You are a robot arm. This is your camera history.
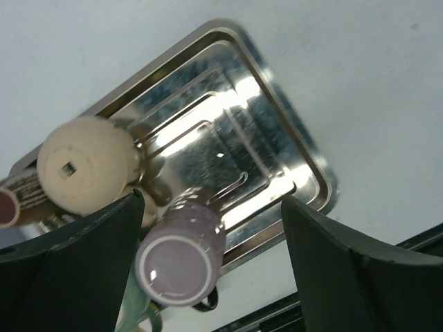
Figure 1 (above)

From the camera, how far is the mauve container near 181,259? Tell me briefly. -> I'd estimate 25.7 cm.
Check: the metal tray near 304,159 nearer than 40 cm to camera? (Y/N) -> Y
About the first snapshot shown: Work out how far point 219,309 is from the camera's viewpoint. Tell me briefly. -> Looks like 35.9 cm.
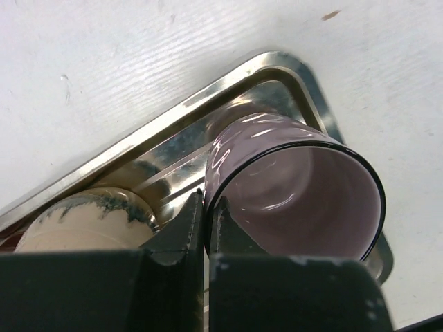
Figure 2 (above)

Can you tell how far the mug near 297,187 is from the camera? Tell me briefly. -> I'd say 20.1 cm.
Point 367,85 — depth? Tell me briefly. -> 21.8 cm or so.
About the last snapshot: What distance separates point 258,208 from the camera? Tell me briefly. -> Around 20.7 cm.
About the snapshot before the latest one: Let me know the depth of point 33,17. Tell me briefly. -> The depth is 31.8 cm.
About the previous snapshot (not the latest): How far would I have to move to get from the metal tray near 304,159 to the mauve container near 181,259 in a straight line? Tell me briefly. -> Around 17.9 cm.
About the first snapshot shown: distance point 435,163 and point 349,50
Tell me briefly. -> Around 16.5 cm, point to point.
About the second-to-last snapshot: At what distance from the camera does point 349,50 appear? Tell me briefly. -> Approximately 30.3 cm.
